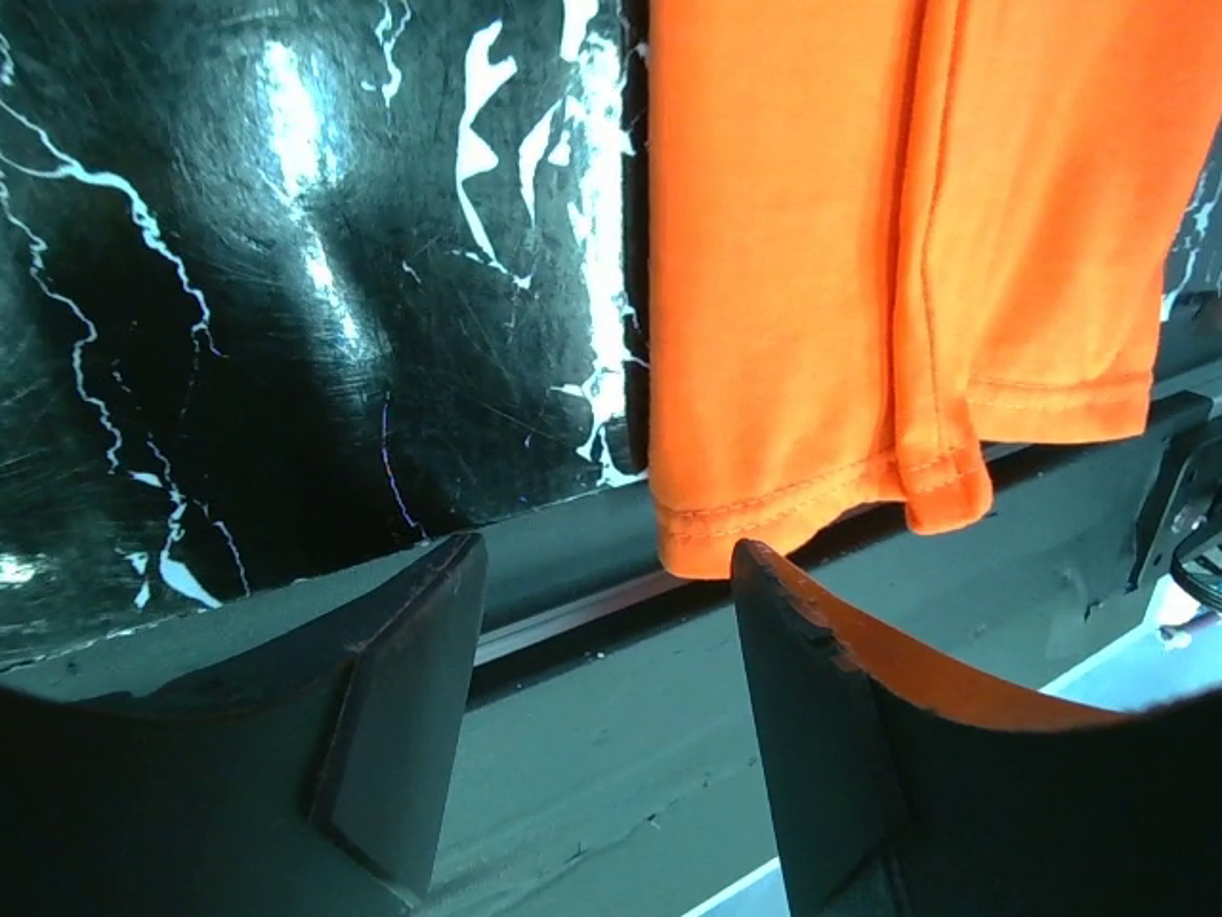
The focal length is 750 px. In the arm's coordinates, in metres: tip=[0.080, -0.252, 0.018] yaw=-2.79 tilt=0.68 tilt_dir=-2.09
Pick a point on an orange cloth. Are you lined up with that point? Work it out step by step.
Orange cloth: at (919, 201)
Where the gripper would land if it went straight down: (562, 522)
Gap right in the image: about 0.072 m
Gap up in the image: about 0.066 m
Image right, in the arm's axes = (cos(yaw), sin(yaw)) = (cos(-2.79), sin(-2.79)) = (-0.939, -0.344)
Image up, in the arm's axes = (-sin(yaw), cos(yaw)) = (0.344, -0.939)
Move = gap right * image right + gap up * image up = 0.072 * (-0.939, -0.344) + 0.066 * (0.344, -0.939) = (-0.045, -0.087) m
New position = tip + move = (0.080, -0.252) + (-0.045, -0.087) = (0.035, -0.339) m
Length of the move = sqrt((-0.045)^2 + (-0.087)^2) = 0.098 m
Lined up (within 0.02 m)? 0.098 >= 0.02, so no
